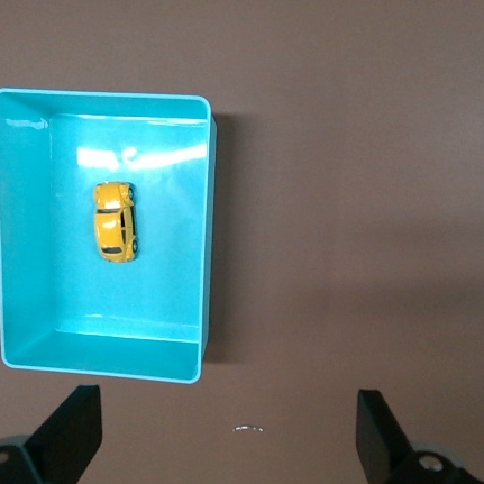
[request] Going 300 millimetres along the direction the fingers point: short of the yellow car still? Write 1 for yes and 0 for no.
[reply] 1
[request] Does the end effector have to travel left to line up with the yellow car? Write 1 for yes and 0 for no.
[reply] 1
[request] From what the wrist cam shows, up or down to be dead-on the yellow car?
[reply] up
